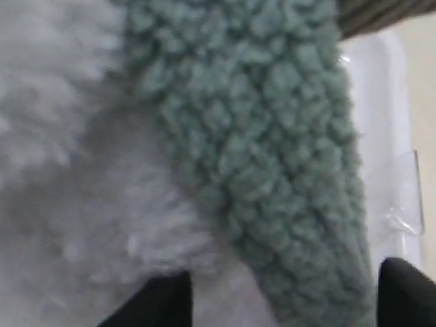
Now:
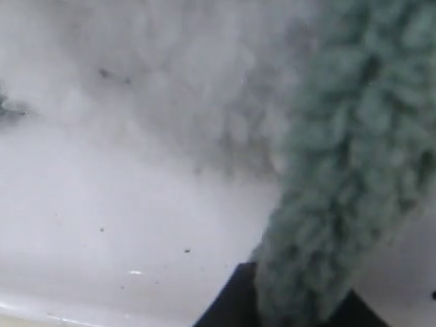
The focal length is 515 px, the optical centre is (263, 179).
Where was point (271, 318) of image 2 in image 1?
moved
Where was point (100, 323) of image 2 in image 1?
out of view
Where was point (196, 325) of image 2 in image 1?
on the gripper
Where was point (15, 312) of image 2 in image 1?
out of view
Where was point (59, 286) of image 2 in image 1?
out of view
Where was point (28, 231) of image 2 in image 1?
out of view
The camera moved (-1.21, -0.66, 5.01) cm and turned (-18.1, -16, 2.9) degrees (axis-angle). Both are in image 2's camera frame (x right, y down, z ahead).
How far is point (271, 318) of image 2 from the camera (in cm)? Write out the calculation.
In image 1: it moved, so can't triangulate
Estimated depth ≈ 9.4 cm
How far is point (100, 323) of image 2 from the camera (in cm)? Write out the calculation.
In image 1: out of view, so can't triangulate
Estimated depth ≈ 16.2 cm
